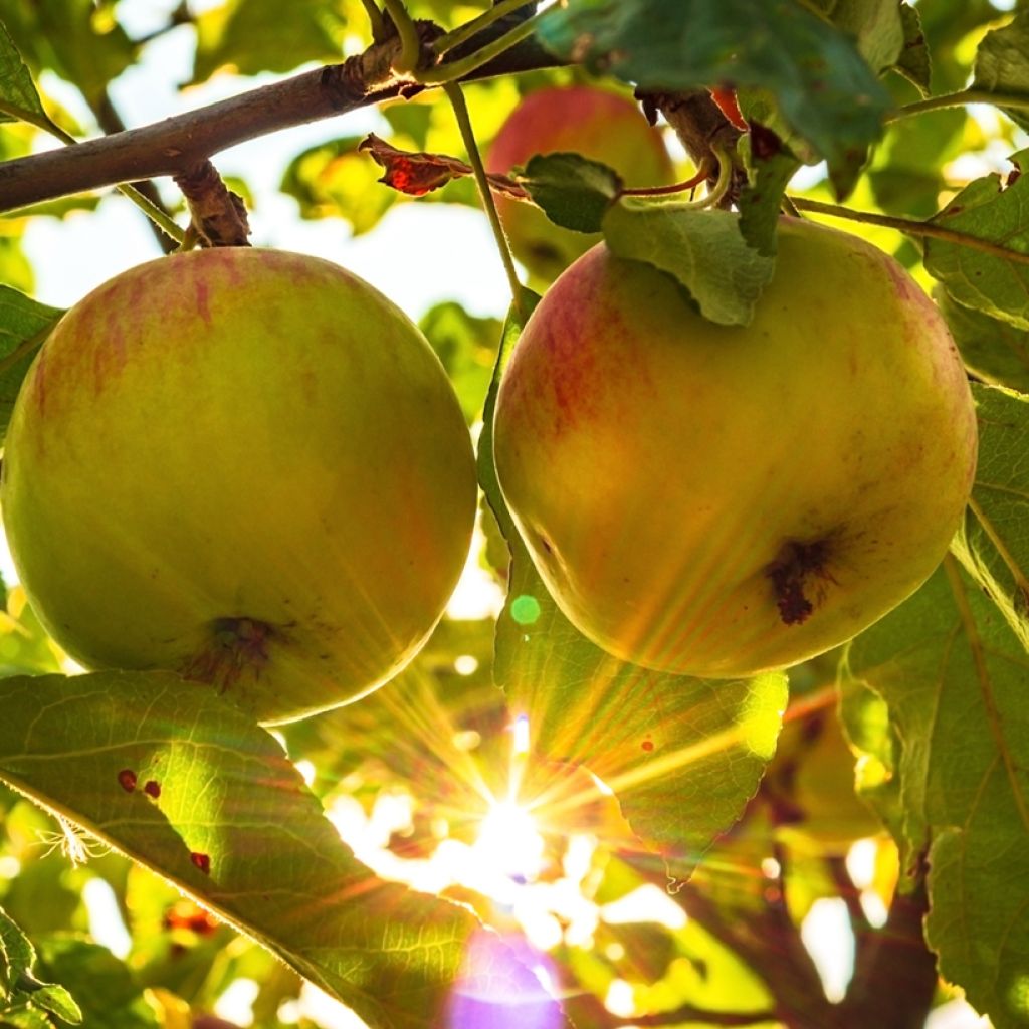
Along whichever side is longest, how long is the leaf with brown spot seen at column 424, row 170? 29 mm.
Could you tell me the width of the green leaf seen at column 627, row 711? 47 mm.
Determine the physical width of the ripe apple seen at column 737, row 455. 66 mm.
The ripe apple seen at column 737, row 455 is how far from the camera? 300 mm.
